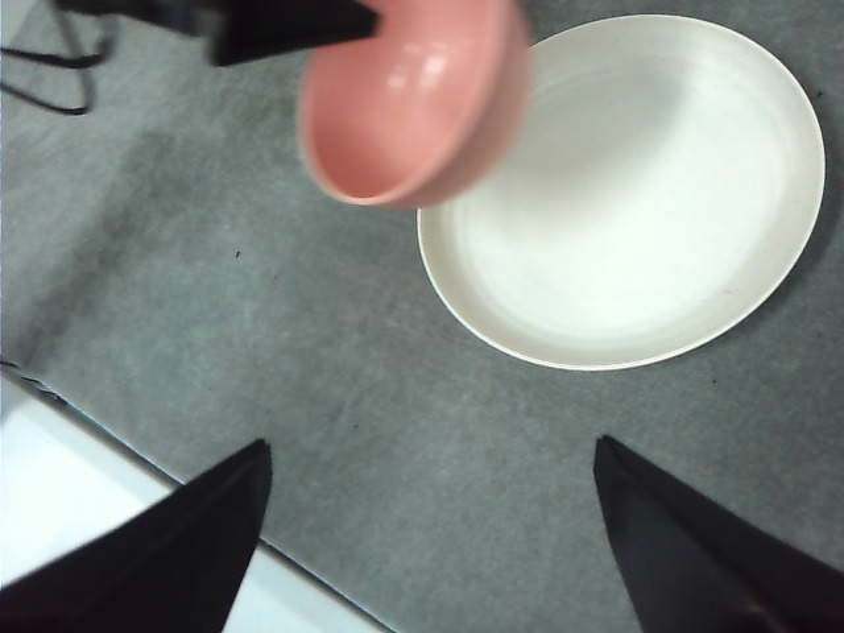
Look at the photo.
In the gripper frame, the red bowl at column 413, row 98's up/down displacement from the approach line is 6.5 cm up.
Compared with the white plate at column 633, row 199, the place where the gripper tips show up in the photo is lower.
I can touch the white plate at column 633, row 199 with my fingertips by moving 10.8 cm to the right, 1.4 cm up and 21.8 cm forward.
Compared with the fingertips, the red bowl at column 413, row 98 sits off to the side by 1.1 cm to the left.
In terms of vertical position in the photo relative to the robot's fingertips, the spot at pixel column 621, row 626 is further down.
